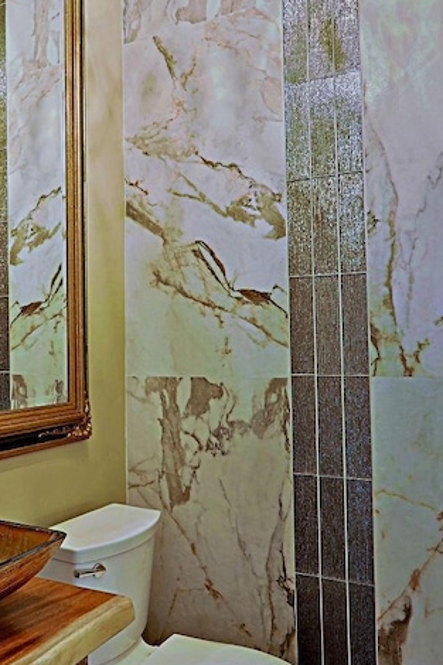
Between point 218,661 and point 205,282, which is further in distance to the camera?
point 205,282

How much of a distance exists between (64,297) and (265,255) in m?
0.62

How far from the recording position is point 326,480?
2134 mm

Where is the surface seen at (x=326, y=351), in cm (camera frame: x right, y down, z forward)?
(29, 5, 213)

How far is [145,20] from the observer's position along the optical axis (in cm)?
239

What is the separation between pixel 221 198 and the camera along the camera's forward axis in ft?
7.45

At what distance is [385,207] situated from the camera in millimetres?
2056

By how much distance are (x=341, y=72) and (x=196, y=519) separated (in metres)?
1.42

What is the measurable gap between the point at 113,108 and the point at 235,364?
0.94 meters

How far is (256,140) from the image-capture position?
222 cm

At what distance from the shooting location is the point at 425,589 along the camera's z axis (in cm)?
201

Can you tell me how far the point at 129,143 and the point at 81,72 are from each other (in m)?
0.32

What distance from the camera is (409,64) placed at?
6.67ft

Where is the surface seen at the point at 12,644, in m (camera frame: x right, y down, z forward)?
(-0.31, 0.46, 1.06)

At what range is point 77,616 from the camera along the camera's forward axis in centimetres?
116

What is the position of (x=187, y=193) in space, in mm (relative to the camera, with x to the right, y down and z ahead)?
(-113, -449, 2318)

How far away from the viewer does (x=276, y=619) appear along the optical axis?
2187mm

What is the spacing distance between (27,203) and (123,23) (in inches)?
33.7

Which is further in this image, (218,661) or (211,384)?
(211,384)

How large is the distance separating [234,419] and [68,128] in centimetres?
102
